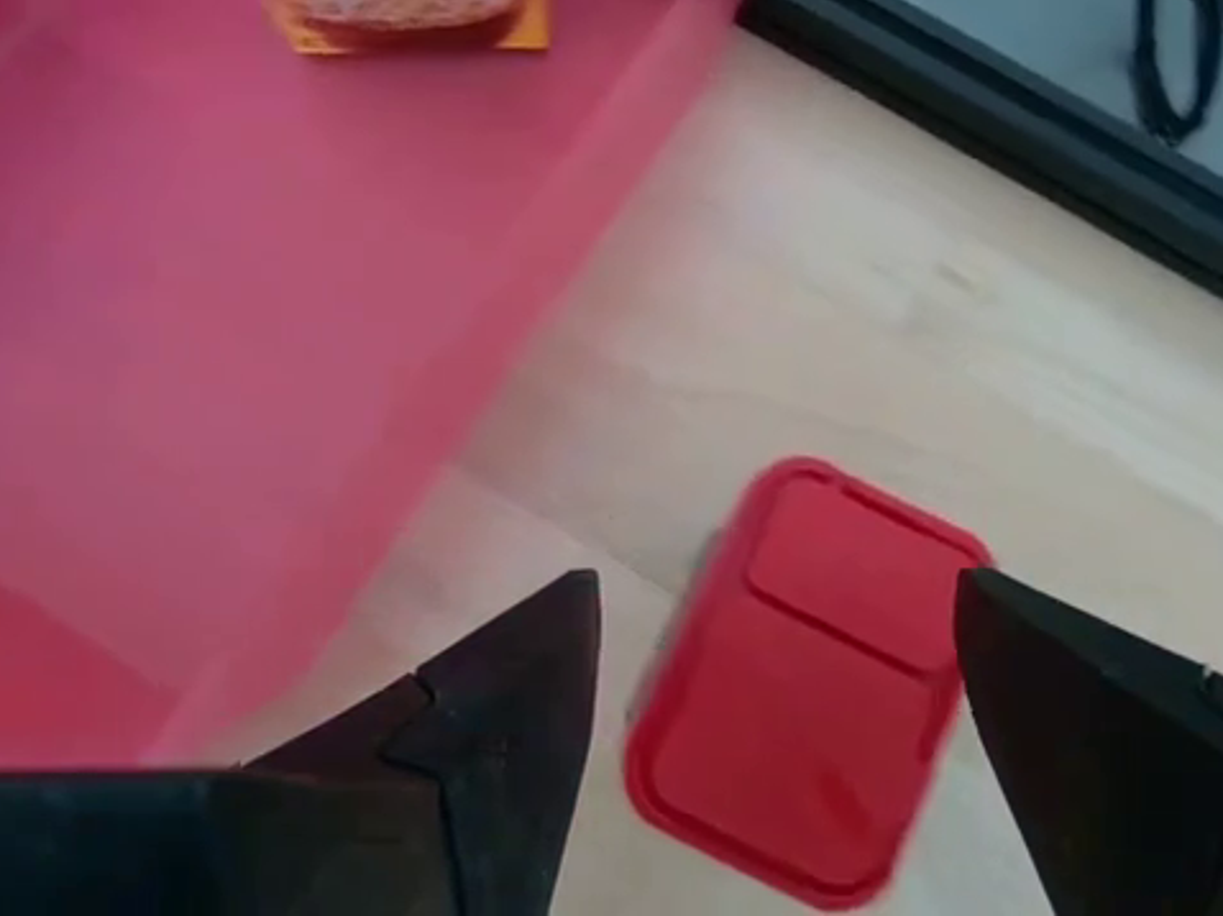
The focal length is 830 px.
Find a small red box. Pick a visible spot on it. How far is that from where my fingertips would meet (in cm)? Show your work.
Where the fingertips would meet: pixel (776, 599), depth ≈ 10.9 cm
Small red box: pixel (784, 740), depth ≈ 12.9 cm
Ahead = object depth - fingertip depth = 12.9 - 10.9 = 2.0 cm
Right of the fingertips ≈ 0.3 cm
Down from the fingertips ≈ 2.6 cm
Distance = sqrt(ahead^2 + right^2 + down^2) = sqrt(2.0^2 + 0.3^2 + 2.6^2) = 3.3 cm
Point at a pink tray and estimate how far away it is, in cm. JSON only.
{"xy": [234, 241], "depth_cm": 22.7}
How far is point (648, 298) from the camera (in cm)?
23.2
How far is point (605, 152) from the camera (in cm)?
24.4
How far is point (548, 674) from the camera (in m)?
0.081
